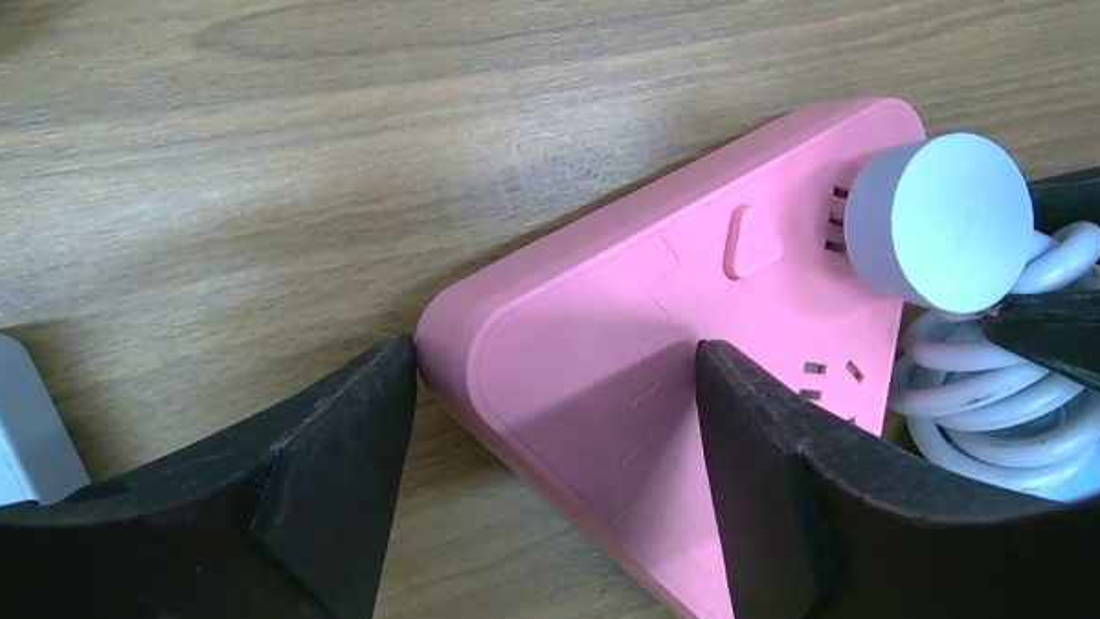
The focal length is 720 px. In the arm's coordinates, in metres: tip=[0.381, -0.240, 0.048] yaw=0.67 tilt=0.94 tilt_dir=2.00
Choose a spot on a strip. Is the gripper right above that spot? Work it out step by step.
Strip: pixel (616, 357)
Spot straight below the gripper: (555, 353)
Error right in the image: about 0.008 m
Error up in the image: about 0.001 m
Image right, in the arm's axes = (cos(yaw), sin(yaw)) = (cos(0.67), sin(0.67)) = (0.784, 0.621)
Image up, in the arm's axes = (-sin(yaw), cos(yaw)) = (-0.621, 0.784)
Move = error right * image right + error up * image up = 0.008 * (0.784, 0.621) + 0.001 * (-0.621, 0.784) = (0.006, 0.006) m
Goal = tip + move = (0.381, -0.240) + (0.006, 0.006) = (0.387, -0.234) m
Distance to move = sqrt(0.006^2 + 0.006^2) = 0.008 m
Lined up (within 0.02 m)? 0.008 < 0.02, so yes
